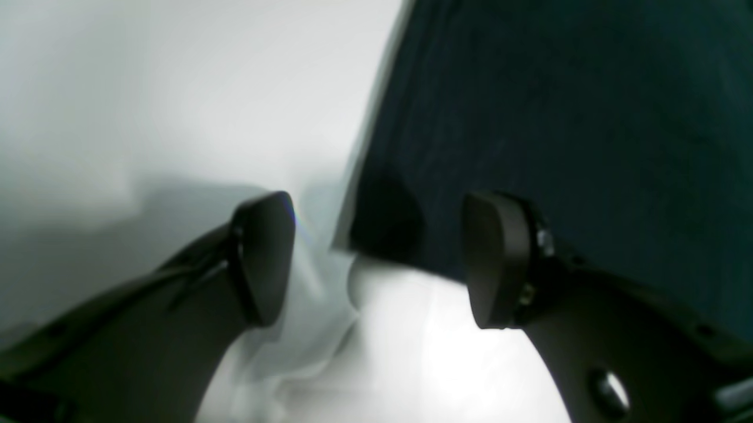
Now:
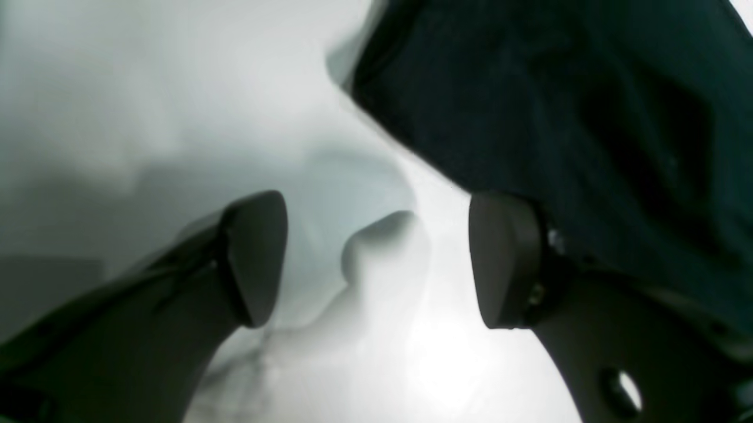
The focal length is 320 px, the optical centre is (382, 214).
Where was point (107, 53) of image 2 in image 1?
[34, 57]
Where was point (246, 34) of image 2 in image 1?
[183, 19]
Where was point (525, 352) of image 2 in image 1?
hidden
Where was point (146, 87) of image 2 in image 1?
[81, 87]
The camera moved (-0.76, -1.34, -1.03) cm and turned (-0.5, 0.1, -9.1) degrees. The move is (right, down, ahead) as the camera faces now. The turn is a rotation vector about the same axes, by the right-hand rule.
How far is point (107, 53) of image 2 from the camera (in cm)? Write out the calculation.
Same point in image 1: (34, 57)
Lens distortion: too large to triangulate
Depth ≈ 11.7 cm
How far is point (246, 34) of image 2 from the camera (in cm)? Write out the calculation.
Same point in image 1: (183, 19)
Lens distortion: small
With the camera's turn undone = (183, 19) rotated by (0.5, -0.1, 9.1) degrees = (215, -14)
Disparity in y = -14 − 34 = -48 px
Pixels from centre = -14 − 214 = -228 px
Depth = (focal length × move down − pixels from centre × move ahead) ÷ disparity = (320 × (-1.34) − (-228) × (-1.03)) ÷ (-48) = (-428.8 − 234.84) ÷ (-48) = -663.64 ÷ (-48) = 13.8 cm
